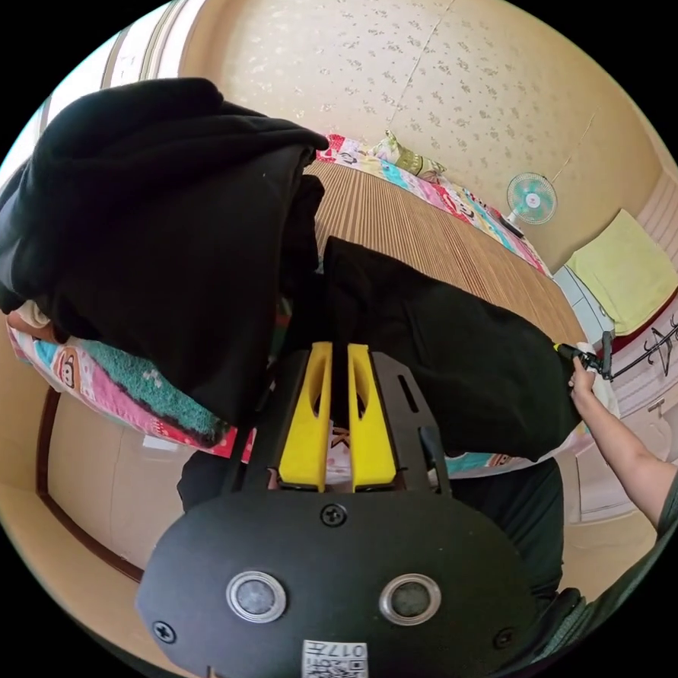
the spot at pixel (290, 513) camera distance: 4.5 cm.
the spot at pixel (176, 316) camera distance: 7.2 cm.
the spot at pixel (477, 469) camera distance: 27.5 cm.
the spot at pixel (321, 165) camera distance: 66.2 cm.
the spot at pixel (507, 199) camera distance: 107.9 cm.
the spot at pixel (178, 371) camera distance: 8.0 cm.
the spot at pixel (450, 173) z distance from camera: 119.1 cm.
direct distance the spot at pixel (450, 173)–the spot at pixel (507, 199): 47.0 cm.
